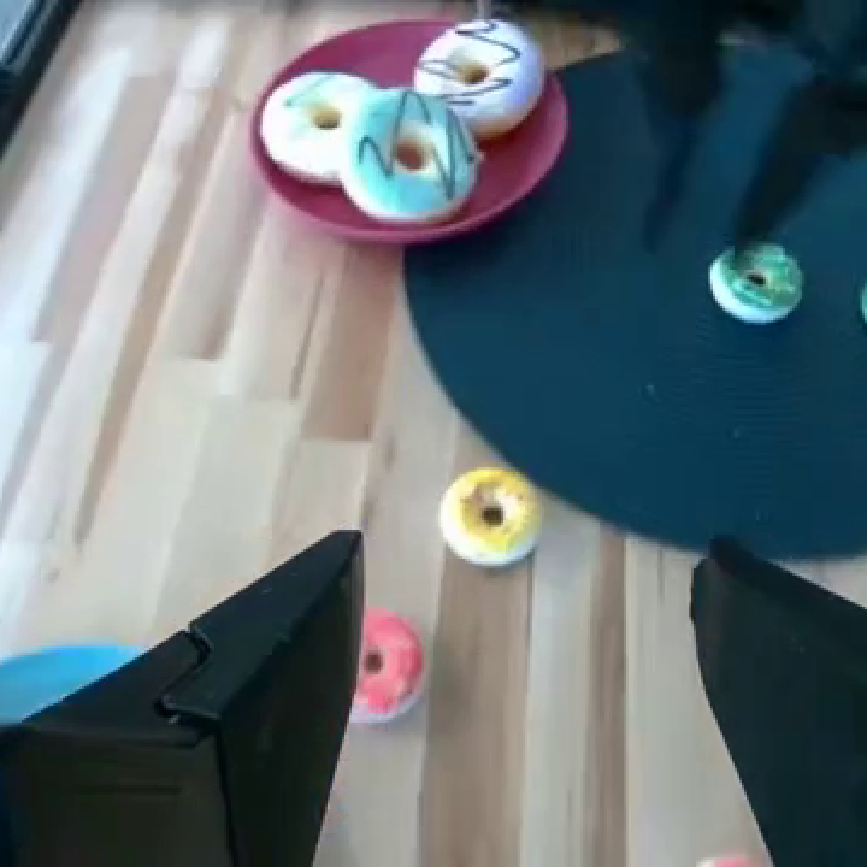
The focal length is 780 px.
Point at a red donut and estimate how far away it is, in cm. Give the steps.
Location: (393, 661)
Edge pixels: (383, 720), (398, 615)
Apparent span = sqrt((398 - 383)^2 + (720 - 615)^2) = 106 px
Actual span: about 4.5 cm
Distance from the camera = focal length * actual span / apparent span = 780 * 4.5 / 106 = 33.1 cm
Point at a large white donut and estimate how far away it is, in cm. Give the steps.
Location: (413, 157)
Edge pixels: (347, 146), (477, 171)
Apparent span = sqrt((477 - 347)^2 + (171 - 146)^2) = 132 px
Actual span: about 7.5 cm
Distance from the camera = focal length * actual span / apparent span = 780 * 7.5 / 132 = 44.3 cm
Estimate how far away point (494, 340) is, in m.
0.44
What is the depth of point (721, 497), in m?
0.39
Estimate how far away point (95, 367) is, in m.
0.43
